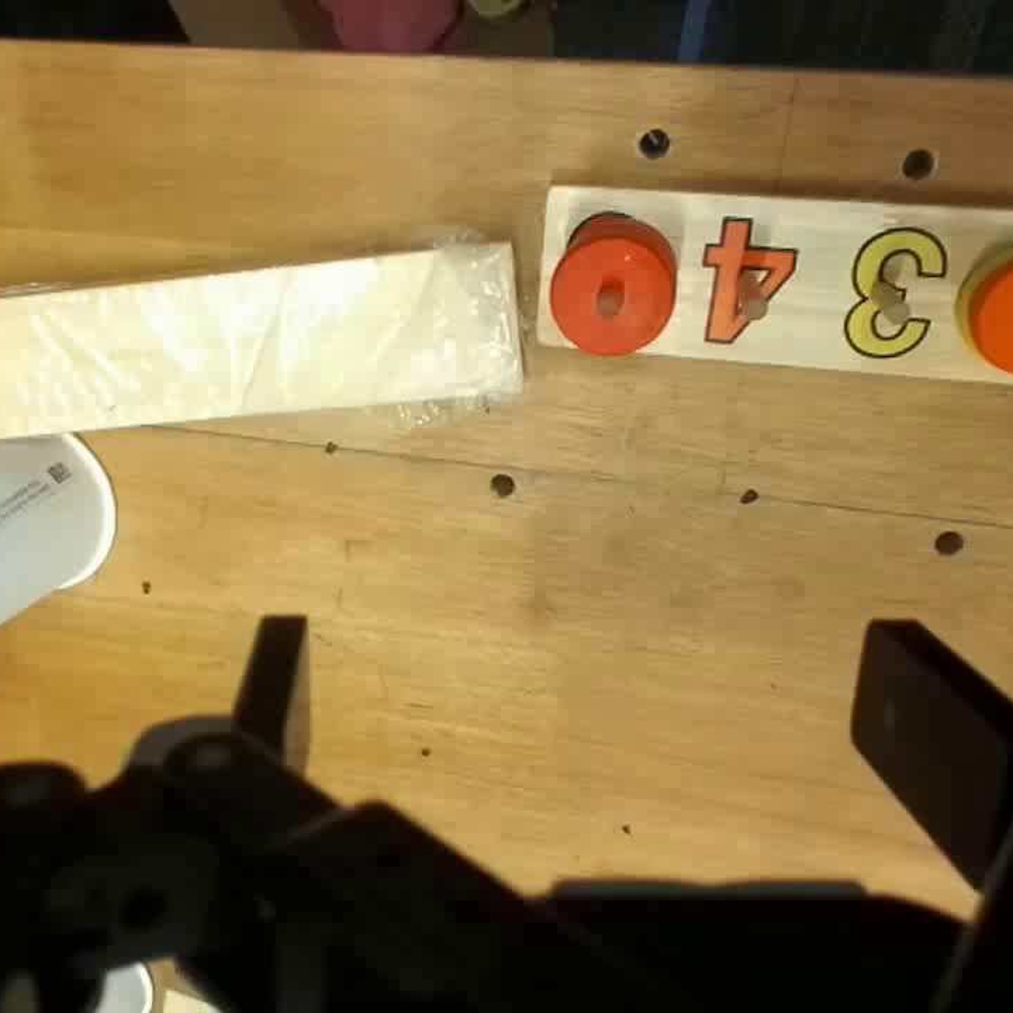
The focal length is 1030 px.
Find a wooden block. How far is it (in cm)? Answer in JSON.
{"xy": [854, 269], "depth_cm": 32.4}
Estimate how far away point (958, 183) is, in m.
0.32
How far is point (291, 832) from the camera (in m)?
0.10
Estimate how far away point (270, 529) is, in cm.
43.0
